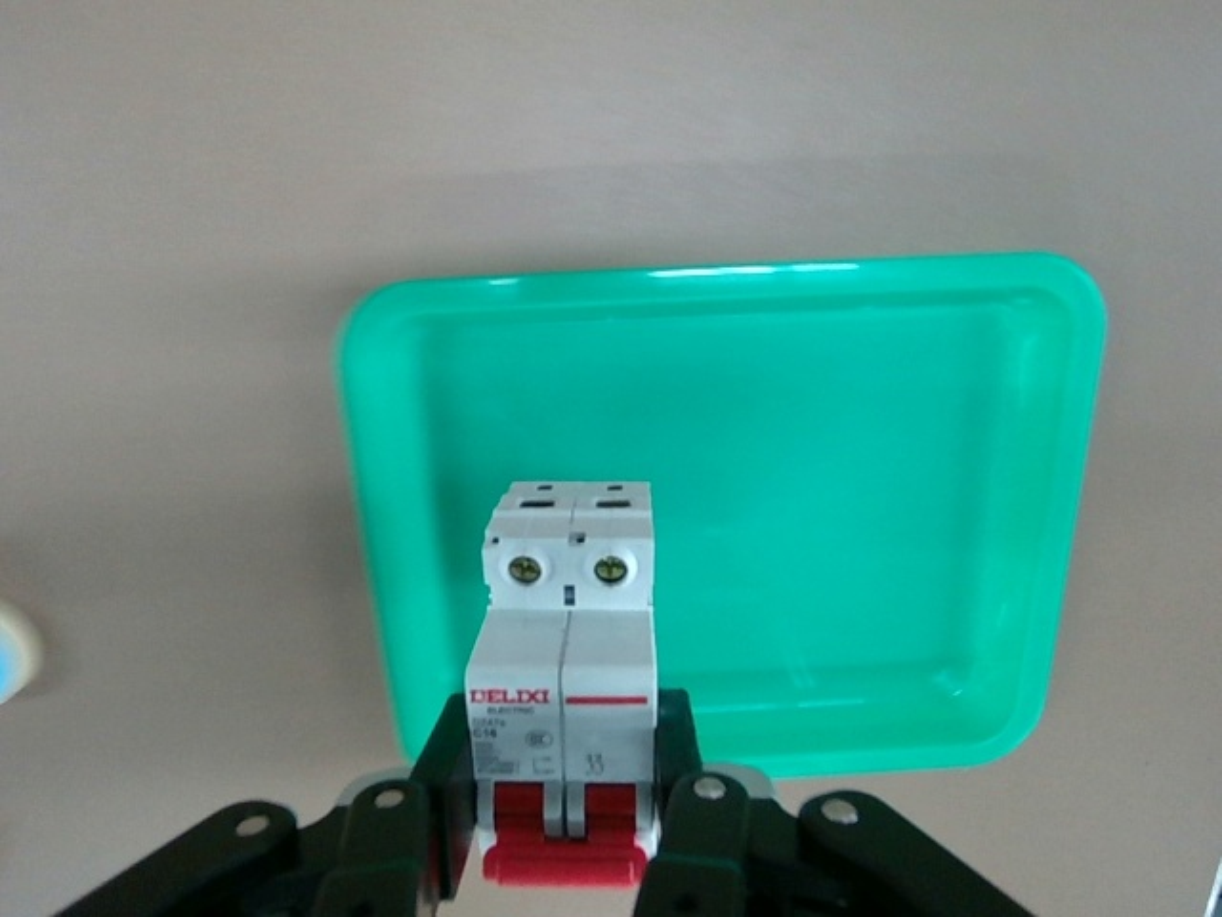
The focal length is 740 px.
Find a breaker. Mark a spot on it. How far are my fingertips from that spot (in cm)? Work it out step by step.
Where the fingertips would meet: pixel (566, 730), depth ≈ 16.4 cm
Breaker: pixel (562, 669), depth ≈ 13.9 cm
Ahead = object depth - fingertip depth = 13.9 - 16.4 = -2.5 cm
Right of the fingertips ≈ 0.1 cm
Down from the fingertips ≈ -2.0 cm
Straight-line distance = √(ahead² + right² + down²) = √((-2.5)² + 0.1² + (-2.0)²) = 3.2 cm
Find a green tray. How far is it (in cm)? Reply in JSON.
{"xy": [854, 434], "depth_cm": 35.7}
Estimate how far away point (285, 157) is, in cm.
31.3
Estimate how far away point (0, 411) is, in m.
0.34
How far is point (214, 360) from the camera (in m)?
0.34
